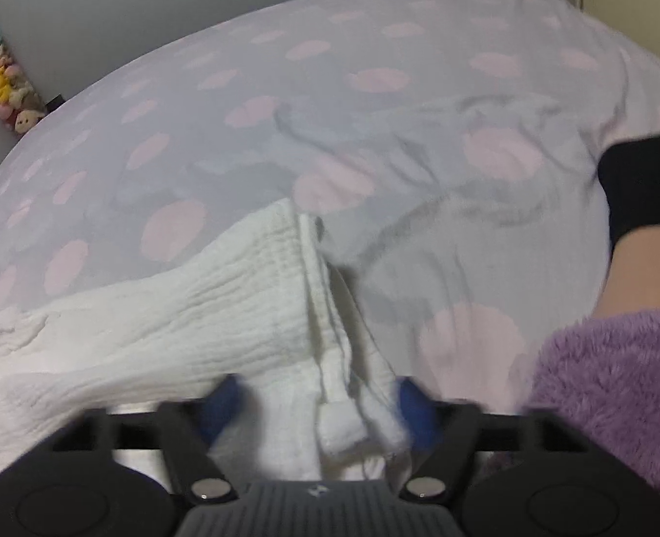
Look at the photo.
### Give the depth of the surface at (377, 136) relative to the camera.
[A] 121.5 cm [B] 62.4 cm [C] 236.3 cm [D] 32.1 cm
D

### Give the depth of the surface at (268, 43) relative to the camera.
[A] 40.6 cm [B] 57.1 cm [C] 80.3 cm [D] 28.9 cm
B

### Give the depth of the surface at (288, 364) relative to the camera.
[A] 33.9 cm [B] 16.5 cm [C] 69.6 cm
B

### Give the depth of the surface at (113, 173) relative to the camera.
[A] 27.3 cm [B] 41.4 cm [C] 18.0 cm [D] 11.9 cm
B

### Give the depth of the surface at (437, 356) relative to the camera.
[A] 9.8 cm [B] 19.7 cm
B

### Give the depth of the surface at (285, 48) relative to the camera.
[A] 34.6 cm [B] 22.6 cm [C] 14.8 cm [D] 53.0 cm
D

